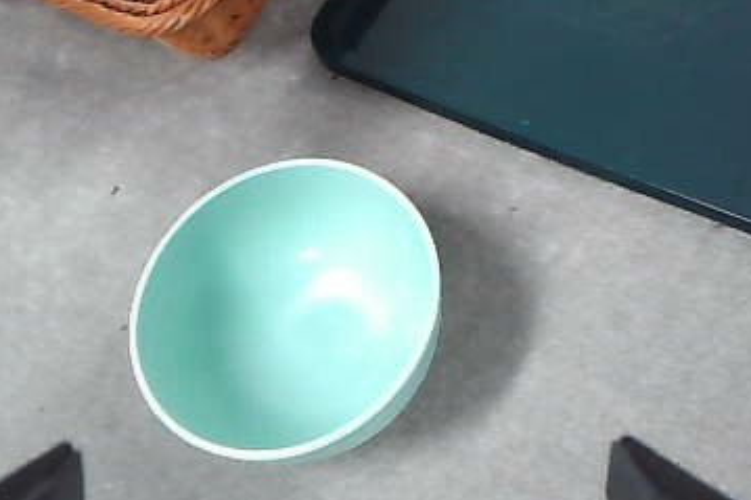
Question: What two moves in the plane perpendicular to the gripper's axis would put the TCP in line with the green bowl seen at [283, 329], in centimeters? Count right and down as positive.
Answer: -2.6, 10.4

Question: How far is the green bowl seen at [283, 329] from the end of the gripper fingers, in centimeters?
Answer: 27.2

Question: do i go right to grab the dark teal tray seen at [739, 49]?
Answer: Yes

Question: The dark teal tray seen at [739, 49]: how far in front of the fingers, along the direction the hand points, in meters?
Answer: 0.292

